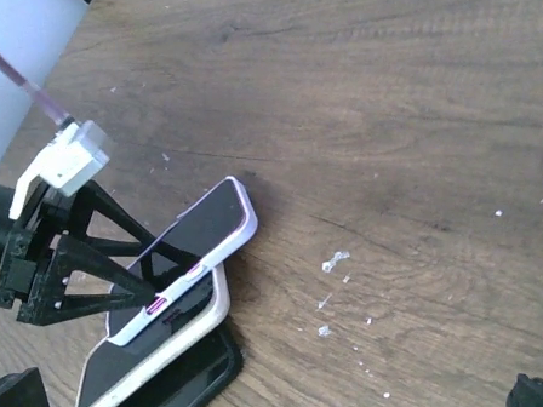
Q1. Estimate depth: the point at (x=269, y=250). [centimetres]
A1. 35.1 cm.

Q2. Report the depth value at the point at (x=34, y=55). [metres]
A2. 0.790 m.

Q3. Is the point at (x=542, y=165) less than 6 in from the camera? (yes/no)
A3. No.

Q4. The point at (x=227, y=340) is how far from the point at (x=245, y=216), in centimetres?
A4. 8.8 cm.

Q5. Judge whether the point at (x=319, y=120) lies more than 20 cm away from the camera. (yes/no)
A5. Yes.

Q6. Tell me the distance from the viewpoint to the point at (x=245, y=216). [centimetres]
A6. 33.8 cm.

